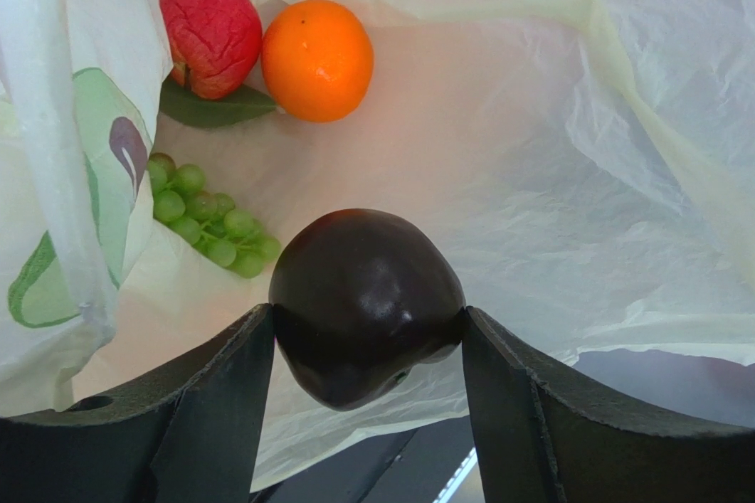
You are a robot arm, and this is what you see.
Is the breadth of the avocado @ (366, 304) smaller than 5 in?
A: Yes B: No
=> A
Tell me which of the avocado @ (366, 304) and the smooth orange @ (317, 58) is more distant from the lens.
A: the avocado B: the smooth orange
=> B
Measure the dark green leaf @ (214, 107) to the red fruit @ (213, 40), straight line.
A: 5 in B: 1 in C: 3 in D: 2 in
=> D
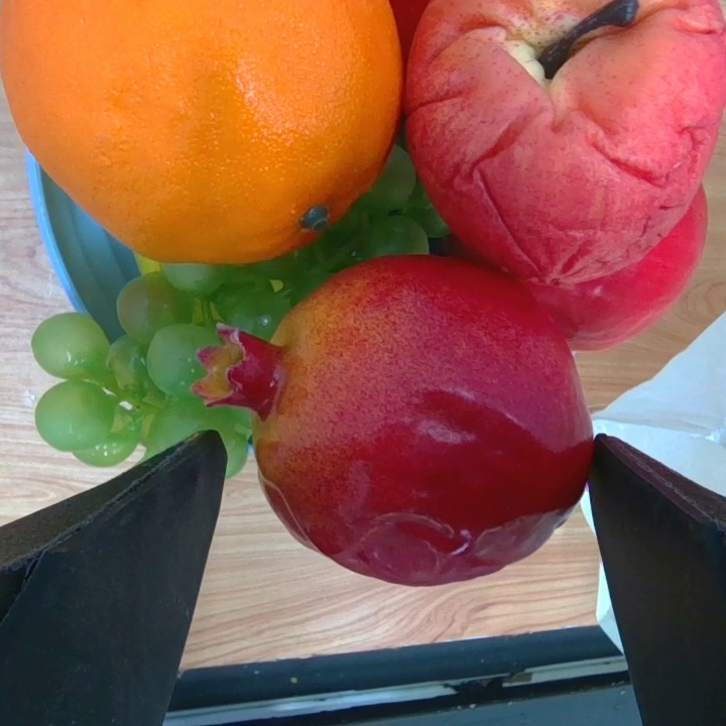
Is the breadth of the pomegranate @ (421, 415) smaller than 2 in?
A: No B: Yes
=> A
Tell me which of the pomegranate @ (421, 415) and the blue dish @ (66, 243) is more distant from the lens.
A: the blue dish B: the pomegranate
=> A
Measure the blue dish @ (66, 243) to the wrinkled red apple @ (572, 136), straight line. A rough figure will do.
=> 6 in
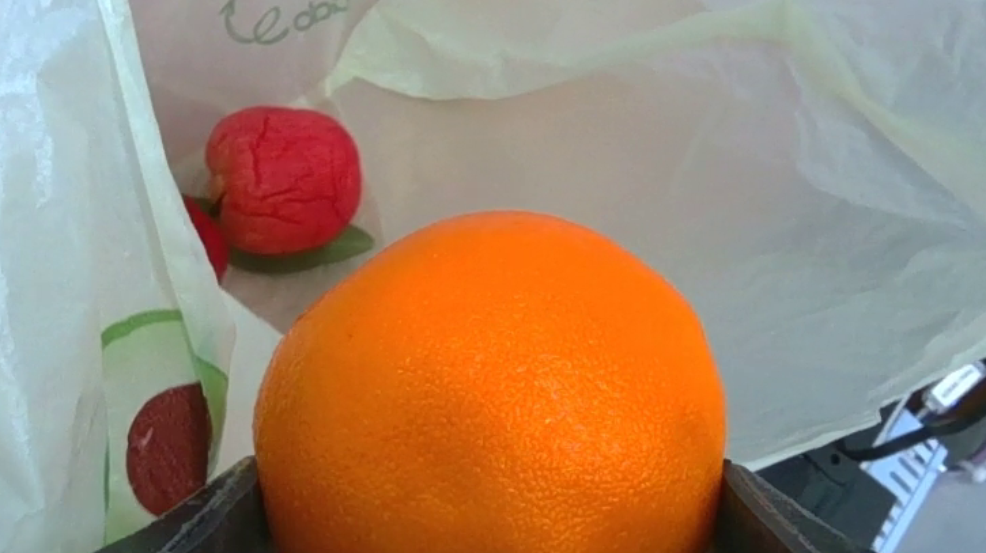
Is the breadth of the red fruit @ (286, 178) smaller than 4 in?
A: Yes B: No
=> A
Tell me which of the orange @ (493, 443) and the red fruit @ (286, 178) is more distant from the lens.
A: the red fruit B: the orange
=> A
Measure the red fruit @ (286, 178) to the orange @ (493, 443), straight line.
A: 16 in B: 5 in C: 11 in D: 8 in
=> C
